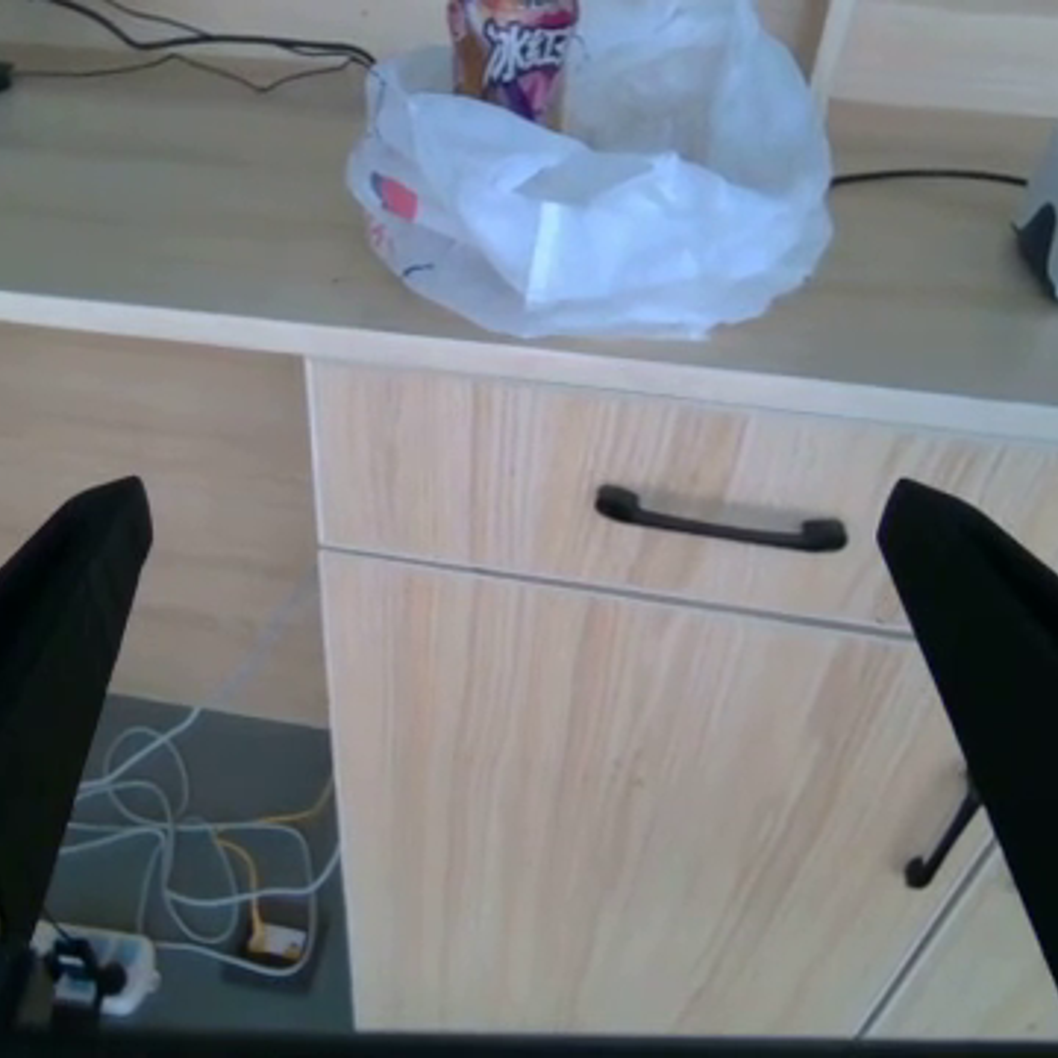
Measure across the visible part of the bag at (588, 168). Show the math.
True size ≈ 22.0 cm
Edge pixels: (348, 168), (830, 168)
Size in the image = 830 - 348 = 482 px
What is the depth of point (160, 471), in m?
1.069
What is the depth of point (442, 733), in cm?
60.7
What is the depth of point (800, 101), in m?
0.505
